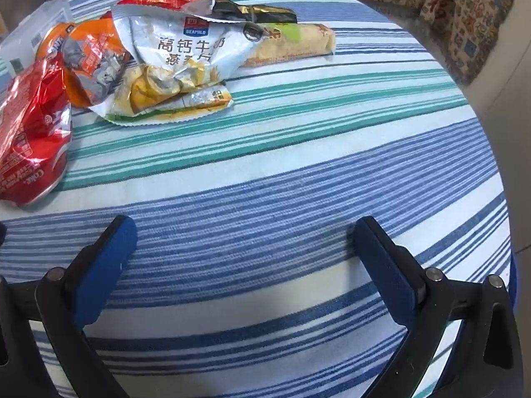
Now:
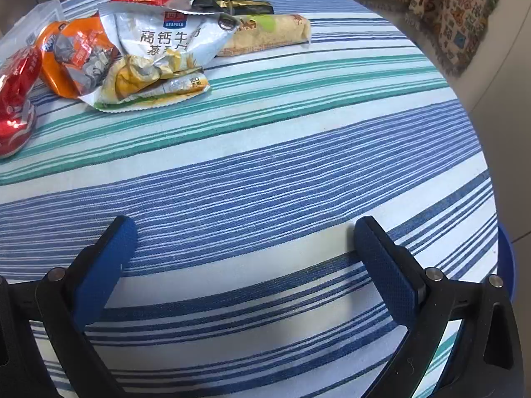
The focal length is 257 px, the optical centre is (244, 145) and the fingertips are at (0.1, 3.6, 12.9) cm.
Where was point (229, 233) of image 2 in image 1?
[257, 264]
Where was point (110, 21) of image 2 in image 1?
[124, 26]
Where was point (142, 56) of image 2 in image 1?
[161, 66]
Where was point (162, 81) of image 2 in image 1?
[182, 94]
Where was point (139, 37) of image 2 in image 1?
[157, 44]
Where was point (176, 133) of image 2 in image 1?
[197, 152]
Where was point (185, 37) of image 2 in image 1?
[207, 46]
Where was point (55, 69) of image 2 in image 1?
[64, 75]
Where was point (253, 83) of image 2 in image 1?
[278, 98]
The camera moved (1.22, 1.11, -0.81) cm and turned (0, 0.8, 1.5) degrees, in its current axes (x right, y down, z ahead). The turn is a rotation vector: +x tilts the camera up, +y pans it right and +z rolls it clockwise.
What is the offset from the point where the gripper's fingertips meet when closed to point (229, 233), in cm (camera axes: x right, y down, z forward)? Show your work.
Match in image 1: (257, 264)
Lens distortion: too large to triangulate
Depth by eye ≈ 10.8 cm
Right of the camera ≈ -0.7 cm
Down from the camera ≈ 3.9 cm
From the fingertips = (right, down, depth) − fingertips = (-0.7, 3.9, 10.8) − (0.1, 3.6, 12.9) = (-0.8, 0.3, -2.1) cm
Is that point where the fingertips would close? yes
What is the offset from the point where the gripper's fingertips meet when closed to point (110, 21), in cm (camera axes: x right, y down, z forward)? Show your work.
Match in image 1: (124, 26)
Lens distortion: too large to triangulate
Depth by eye ≈ 13.5 cm
Right of the camera ≈ -8.7 cm
Down from the camera ≈ -8.0 cm
From the fingertips = (right, down, depth) − fingertips = (-8.7, -8.0, 13.5) − (0.1, 3.6, 12.9) = (-8.8, -11.6, 0.6) cm
Is that point where the fingertips would close? no
